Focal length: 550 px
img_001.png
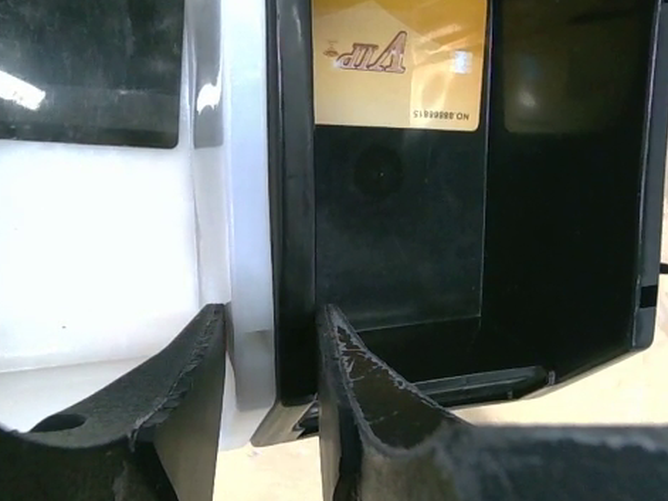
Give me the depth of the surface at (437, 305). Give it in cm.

24.3 centimeters

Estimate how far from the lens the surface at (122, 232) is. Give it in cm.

19.6 centimeters

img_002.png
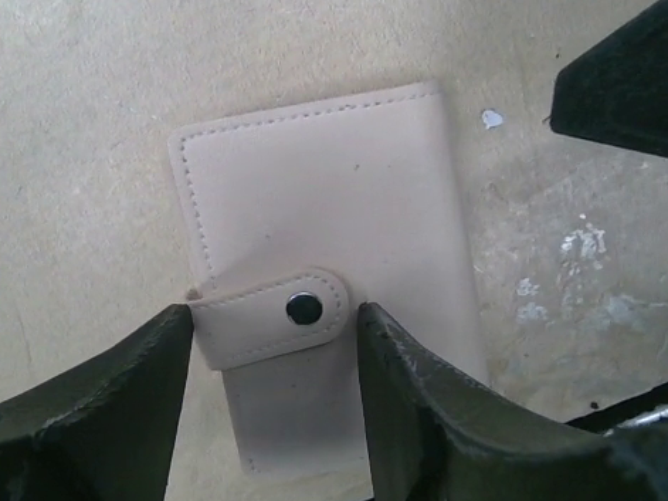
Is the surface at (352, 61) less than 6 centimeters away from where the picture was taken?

no

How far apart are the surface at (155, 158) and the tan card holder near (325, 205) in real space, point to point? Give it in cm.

5.5 centimeters

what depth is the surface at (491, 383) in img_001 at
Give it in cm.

20.3 centimeters

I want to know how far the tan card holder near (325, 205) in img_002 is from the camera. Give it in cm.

14.2 centimeters

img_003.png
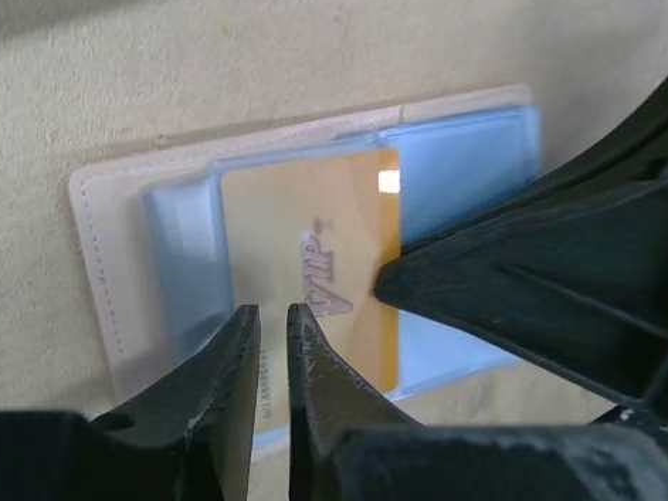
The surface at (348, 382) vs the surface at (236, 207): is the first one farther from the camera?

no

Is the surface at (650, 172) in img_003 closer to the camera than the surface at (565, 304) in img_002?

yes

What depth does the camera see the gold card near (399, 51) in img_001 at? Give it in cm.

21.4 centimeters

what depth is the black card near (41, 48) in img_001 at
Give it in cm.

17.4 centimeters

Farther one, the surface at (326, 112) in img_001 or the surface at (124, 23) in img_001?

the surface at (326, 112) in img_001

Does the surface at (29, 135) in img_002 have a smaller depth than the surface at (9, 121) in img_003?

no

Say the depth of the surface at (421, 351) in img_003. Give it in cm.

20.2 centimeters

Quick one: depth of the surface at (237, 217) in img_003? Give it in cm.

15.0 centimeters

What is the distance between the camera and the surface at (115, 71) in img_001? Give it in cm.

18.3 centimeters

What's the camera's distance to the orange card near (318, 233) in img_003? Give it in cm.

16.1 centimeters

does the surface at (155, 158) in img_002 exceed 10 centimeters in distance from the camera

yes

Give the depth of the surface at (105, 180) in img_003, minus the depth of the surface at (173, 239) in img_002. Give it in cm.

-2.7 centimeters

